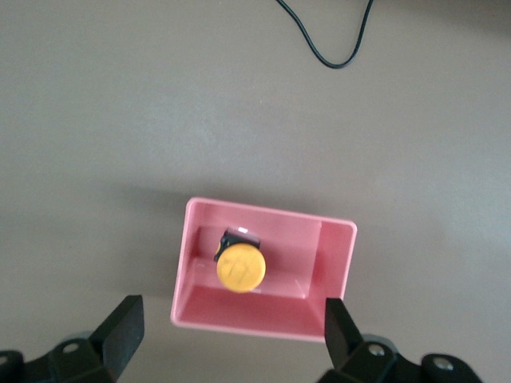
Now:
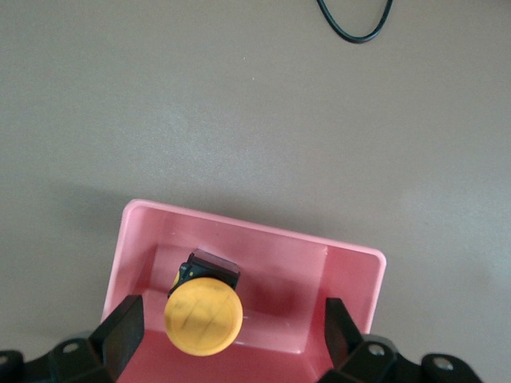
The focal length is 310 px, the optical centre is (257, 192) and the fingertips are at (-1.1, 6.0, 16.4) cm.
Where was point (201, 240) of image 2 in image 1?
[231, 221]
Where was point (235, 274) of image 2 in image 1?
[257, 243]
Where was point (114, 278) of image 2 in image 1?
[183, 249]
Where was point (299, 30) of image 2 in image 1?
[293, 61]
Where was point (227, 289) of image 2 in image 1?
[255, 250]
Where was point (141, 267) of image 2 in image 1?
[193, 242]
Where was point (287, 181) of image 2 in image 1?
[290, 174]
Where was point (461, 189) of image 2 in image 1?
[420, 173]
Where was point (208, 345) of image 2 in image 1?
[245, 284]
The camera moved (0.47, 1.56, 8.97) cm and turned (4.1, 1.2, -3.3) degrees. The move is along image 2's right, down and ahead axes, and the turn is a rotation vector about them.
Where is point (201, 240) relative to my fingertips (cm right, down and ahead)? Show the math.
In image 1: (231, 221)
Lens distortion: small
Without the rotation = (231, 221) rotated by (-4.1, -1.2, 3.3) degrees = (222, 242)
Disparity in x = 222 - 201 = 21 px
Pixels from centre = 222 - 257 = -35 px
Depth = (focal length · move right - pixels from centre · move ahead) / disparity = (310 · 0.47 - (-35) · 8.97) / 21 = (145.7 - (-313.95)) / 21 = 459.65 / 21 = 21.9 cm
Right of the camera = (x - centre x) · depth / focal length = (201 - 257) · 21.9 / 310 = -4.0 cm
Down from the camera = (y - centre y) · depth / focal length = (240 - 192) · 21.9 / 310 = 3.4 cm
Offset = (right, down, depth) - fingertips = (-4.0, 3.4, 21.9) - (-1.1, 6.0, 16.4) = (-2.9, -2.6, 5.5) cm
Is that point where the fingertips would close? no
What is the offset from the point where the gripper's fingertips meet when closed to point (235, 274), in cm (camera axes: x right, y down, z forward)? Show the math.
In image 1: (257, 243)
Lens distortion: small, but the point shifts too little to triangulate reliably
Depth by eye ≈ 19.1 cm
Right of the camera = (x - centre x) · depth / focal length = (235 - 257) · 19.1 / 310 = -1.4 cm
Down from the camera = (y - centre y) · depth / focal length = (274 - 192) · 19.1 / 310 = 5.1 cm
Offset = (right, down, depth) - fingertips = (-1.4, 5.1, 19.1) - (-1.1, 6.0, 16.4) = (-0.3, -0.9, 2.7) cm
Is that point where the fingertips would close? no
